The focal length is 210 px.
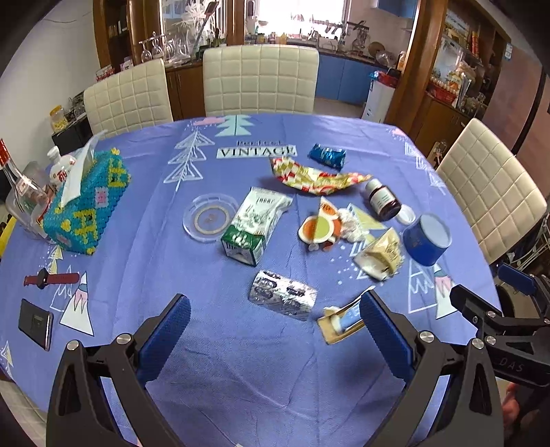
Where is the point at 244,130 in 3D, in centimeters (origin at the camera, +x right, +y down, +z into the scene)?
(-7.3, -25.1, 46.5)

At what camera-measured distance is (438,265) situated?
0.277m

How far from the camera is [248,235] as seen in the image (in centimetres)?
25.5

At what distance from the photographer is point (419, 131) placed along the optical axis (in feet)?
4.357

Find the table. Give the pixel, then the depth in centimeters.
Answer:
(240, 378), 18.9 centimeters

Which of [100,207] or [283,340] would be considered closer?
[283,340]

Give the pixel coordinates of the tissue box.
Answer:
(85, 203)

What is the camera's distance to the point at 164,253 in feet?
0.888

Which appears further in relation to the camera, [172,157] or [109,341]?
[172,157]

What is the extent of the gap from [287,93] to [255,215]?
1.835 ft

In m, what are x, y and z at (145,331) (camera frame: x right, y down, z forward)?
(-0.055, 0.042, 0.071)

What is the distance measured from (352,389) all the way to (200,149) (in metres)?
0.497

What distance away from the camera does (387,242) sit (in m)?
0.261

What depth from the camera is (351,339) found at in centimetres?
21.8

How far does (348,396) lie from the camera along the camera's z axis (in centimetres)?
17.7

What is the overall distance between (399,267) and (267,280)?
19.7cm

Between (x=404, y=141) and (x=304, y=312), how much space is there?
1.915ft

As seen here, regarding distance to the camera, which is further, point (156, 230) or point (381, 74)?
point (381, 74)

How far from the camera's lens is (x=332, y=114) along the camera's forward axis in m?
2.256
